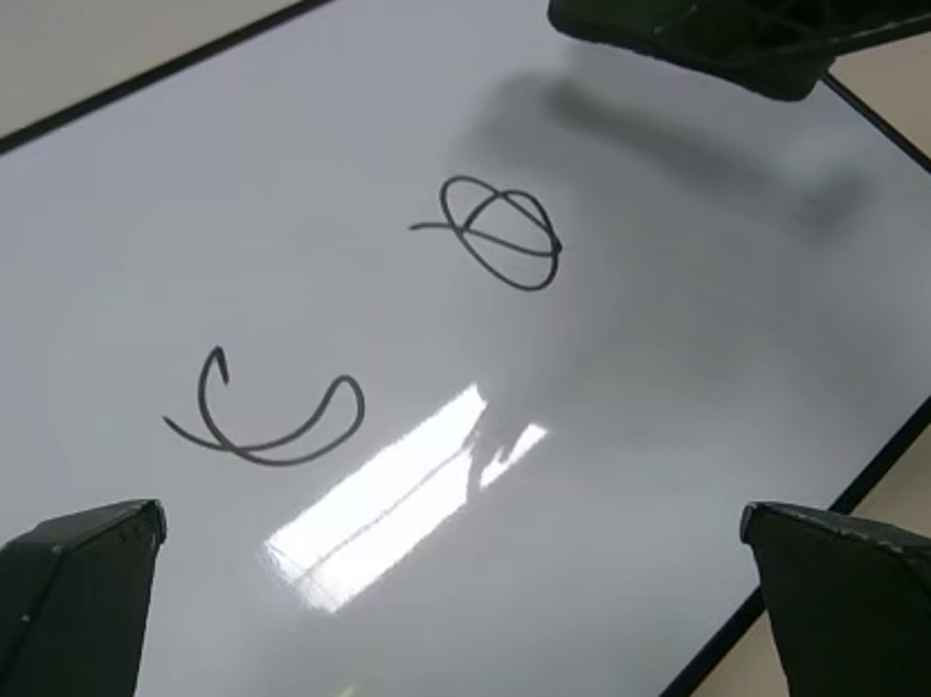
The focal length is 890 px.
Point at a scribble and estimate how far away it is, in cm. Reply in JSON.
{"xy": [516, 198], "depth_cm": 23.2}
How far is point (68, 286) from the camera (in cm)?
19.8
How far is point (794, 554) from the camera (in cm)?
9.7
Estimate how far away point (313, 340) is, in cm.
20.4
